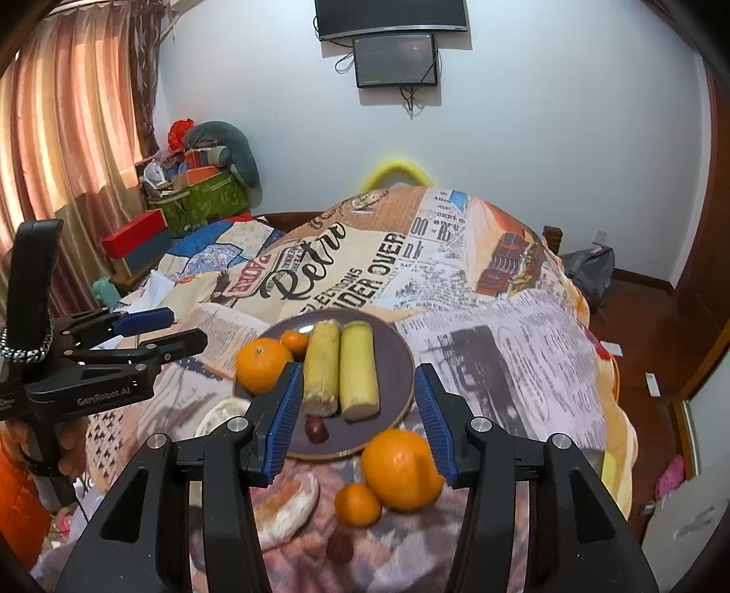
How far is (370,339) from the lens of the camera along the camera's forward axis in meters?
0.302

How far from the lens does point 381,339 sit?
318 millimetres

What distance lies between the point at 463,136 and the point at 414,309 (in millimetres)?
1238

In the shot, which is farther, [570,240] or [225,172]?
[225,172]

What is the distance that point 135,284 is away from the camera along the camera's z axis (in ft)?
2.828

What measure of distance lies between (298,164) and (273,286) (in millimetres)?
1344

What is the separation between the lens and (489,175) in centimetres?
125.1

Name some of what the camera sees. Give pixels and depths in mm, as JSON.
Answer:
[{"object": "small tangerine", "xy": [357, 503], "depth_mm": 168}, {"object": "off-plate orange", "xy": [400, 470], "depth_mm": 164}, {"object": "plate", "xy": [396, 360], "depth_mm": 293}, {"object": "small dark round fruit", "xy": [316, 429], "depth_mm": 234}]

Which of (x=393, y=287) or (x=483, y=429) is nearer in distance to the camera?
(x=483, y=429)

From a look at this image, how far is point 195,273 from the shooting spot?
85.1cm

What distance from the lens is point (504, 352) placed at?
30.1 cm

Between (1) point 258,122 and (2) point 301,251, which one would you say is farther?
(1) point 258,122

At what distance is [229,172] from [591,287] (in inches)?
83.03

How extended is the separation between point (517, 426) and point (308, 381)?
0.714 feet

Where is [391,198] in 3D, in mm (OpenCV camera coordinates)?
(85, -252, 650)

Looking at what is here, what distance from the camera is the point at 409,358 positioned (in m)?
0.288

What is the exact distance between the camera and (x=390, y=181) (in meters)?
1.422

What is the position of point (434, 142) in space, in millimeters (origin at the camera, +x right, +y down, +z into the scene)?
(395, -815, 1234)
